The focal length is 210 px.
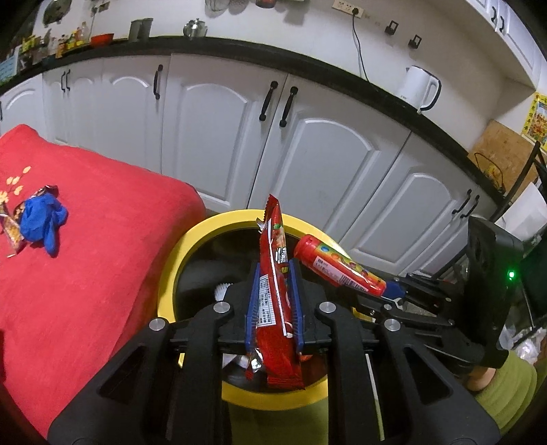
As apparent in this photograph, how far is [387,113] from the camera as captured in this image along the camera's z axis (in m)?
0.469

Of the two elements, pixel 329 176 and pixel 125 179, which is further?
pixel 329 176

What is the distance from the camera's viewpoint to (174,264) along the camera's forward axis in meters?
0.220

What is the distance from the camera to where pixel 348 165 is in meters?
0.613

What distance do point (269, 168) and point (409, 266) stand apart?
2.588 ft

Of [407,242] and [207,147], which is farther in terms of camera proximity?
[407,242]

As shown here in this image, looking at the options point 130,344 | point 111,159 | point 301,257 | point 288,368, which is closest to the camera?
point 130,344

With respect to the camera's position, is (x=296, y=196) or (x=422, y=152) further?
(x=296, y=196)

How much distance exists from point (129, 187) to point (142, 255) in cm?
9.4

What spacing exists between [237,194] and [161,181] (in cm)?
54.4

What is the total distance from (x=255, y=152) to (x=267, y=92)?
0.650 ft

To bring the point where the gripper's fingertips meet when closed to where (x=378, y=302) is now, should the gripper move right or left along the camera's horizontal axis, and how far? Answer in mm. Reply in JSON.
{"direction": "right", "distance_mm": 85}

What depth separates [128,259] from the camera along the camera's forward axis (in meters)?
0.151

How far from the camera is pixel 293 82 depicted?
48.5 cm

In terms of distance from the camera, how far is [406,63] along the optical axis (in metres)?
0.694

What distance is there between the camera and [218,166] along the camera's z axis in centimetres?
71.0

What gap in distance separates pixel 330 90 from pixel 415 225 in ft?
1.928

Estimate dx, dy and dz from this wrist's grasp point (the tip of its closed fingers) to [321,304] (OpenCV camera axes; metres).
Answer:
(0.020, 0.000, -0.052)

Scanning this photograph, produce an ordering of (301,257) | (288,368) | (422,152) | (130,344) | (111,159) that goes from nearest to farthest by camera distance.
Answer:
(130,344) < (288,368) < (301,257) < (111,159) < (422,152)

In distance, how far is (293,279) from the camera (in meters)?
0.096

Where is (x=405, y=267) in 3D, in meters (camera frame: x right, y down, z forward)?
(0.634, 0.236, 0.847)

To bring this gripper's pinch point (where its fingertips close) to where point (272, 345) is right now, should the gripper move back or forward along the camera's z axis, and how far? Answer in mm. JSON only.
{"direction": "back", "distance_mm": 45}

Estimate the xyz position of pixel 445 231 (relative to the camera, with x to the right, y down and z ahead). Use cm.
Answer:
(72.9, 5.9, 66.8)

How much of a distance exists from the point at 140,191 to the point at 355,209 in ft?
2.210

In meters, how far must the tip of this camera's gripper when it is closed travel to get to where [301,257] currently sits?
0.068

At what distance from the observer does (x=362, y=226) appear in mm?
753

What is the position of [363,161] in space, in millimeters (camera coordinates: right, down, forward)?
(277, -172, 591)
